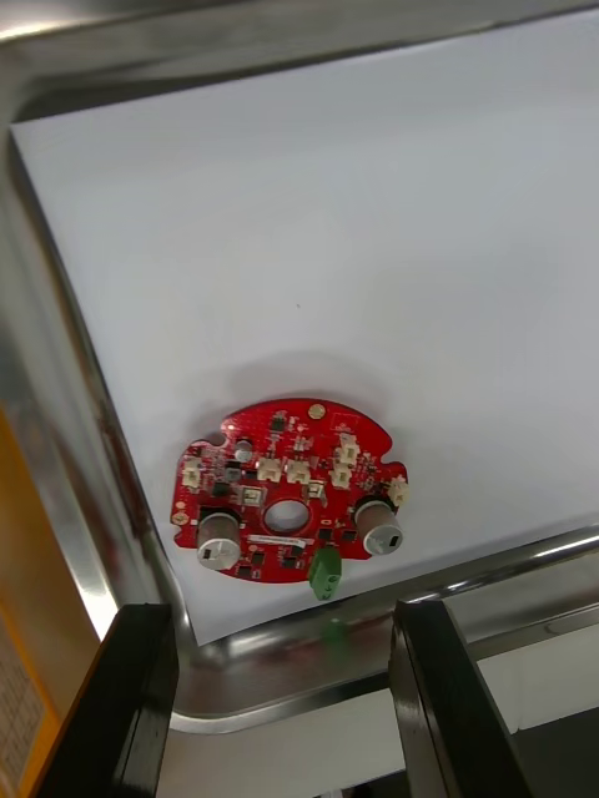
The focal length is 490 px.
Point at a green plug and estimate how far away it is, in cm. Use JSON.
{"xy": [325, 571], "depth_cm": 19.9}
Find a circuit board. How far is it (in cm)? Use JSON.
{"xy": [331, 461], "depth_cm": 18.6}
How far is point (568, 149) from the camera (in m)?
0.178
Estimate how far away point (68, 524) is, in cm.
16.2
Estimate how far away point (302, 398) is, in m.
0.190
